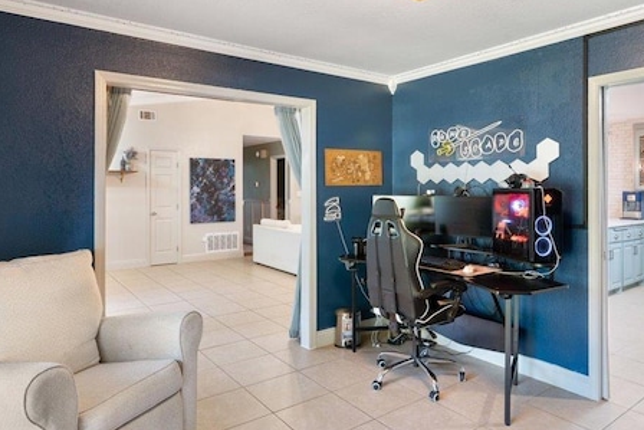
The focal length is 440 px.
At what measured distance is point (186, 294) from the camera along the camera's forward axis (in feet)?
19.8

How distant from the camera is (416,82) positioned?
416 cm

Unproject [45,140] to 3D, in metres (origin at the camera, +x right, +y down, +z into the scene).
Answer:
(-1.70, -0.47, 2.81)

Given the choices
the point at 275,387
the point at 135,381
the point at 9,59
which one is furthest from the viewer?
the point at 275,387

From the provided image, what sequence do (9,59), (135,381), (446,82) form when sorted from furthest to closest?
(446,82), (9,59), (135,381)

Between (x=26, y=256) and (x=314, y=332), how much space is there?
2.22m

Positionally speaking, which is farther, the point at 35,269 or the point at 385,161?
the point at 385,161

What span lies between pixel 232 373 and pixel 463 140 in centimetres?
268

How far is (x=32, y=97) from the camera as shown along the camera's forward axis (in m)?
2.76

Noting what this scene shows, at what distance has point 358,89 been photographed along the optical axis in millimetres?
4190

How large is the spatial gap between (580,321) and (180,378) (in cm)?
257

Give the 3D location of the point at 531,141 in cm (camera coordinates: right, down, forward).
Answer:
(159, -56, 321)

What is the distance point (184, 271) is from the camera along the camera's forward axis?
25.1ft

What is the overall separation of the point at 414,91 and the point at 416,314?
2251 millimetres

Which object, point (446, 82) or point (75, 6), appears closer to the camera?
point (75, 6)

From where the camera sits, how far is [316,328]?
13.1 feet

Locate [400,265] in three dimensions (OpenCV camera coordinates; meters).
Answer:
(0.54, 0.34, 2.98)

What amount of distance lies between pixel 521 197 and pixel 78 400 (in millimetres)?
2679

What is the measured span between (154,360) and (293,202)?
7515 millimetres

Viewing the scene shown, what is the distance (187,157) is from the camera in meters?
8.41

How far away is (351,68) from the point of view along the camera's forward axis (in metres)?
4.03

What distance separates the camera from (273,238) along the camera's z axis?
739 cm

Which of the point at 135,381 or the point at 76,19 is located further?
the point at 76,19
